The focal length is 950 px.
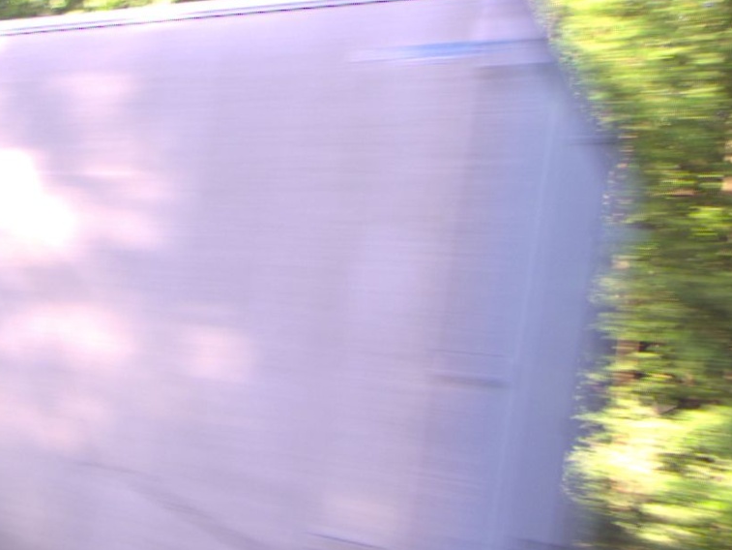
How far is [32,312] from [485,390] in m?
1.78

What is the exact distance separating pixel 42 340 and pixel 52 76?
1010 mm

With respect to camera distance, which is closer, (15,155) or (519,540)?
(519,540)

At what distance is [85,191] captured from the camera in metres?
3.54

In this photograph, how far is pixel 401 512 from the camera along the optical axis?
2.78 m

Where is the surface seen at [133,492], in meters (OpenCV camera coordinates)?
(-0.80, 0.72, 3.16)

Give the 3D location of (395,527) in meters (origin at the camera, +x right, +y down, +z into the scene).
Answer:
(0.08, 0.71, 2.77)

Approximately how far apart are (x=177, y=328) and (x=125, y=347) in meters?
0.22

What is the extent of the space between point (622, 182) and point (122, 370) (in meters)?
2.35

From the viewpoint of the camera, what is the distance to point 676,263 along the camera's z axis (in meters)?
9.73

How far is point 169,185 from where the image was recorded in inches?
133

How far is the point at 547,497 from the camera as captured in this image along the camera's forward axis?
12.1ft

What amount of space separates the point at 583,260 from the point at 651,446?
7935 millimetres

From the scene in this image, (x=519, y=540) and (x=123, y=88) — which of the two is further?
(x=123, y=88)

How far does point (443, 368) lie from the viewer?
2852 mm

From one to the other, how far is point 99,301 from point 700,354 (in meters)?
6.76

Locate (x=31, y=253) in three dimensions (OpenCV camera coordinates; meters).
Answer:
(-1.30, -0.09, 3.60)

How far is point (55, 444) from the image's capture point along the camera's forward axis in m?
3.33

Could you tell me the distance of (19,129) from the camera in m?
3.75

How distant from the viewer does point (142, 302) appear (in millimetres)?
3317
